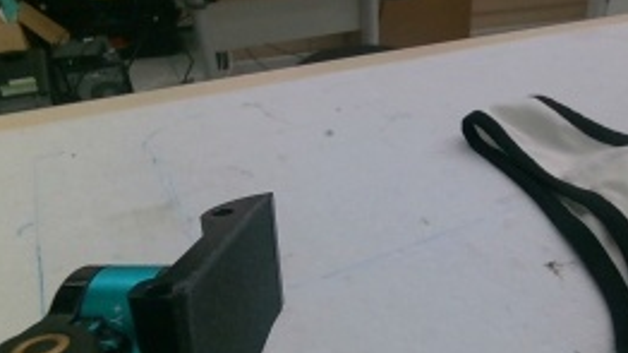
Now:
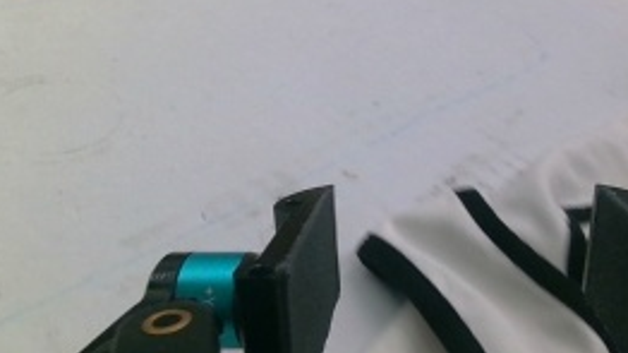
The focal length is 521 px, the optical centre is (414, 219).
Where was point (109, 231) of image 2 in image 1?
[489, 192]
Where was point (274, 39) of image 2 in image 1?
[556, 91]
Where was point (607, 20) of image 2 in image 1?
out of view
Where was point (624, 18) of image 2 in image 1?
out of view
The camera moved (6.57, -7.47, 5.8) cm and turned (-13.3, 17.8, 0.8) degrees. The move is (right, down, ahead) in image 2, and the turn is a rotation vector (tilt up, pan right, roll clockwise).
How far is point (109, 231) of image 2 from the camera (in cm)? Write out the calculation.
Same point in image 1: (489, 192)
Lens distortion: small
With the camera's turn undone = (489, 192) rotated by (13.3, -17.8, -0.8) degrees = (323, 66)
Disparity in x = 323 − 109 = 214 px
Pixels from centre = 323 − 414 = -91 px
Depth = (focal length × move right − pixels from centre × move ahead) / disparity = (521 × 6.57 − (-91) × 5.8) / 214 = (3422.97 − (-527.8)) / 214 = 3950.77 / 214 = 18.5 cm
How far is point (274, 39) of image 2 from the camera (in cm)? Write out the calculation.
Same point in image 1: (556, 91)
Lens distortion: small
With the camera's turn undone = (556, 91) rotated by (13.3, -17.8, -0.8) degrees = (392, -42)
Disparity in x = 392 − 274 = 118 px
Pixels from centre = 392 − 414 = -22 px
Depth = (focal length × move right − pixels from centre × move ahead) / disparity = (521 × 6.57 − (-22) × 5.8) / 118 = (3422.97 − (-127.6)) / 118 = 3550.57 / 118 = 30.1 cm
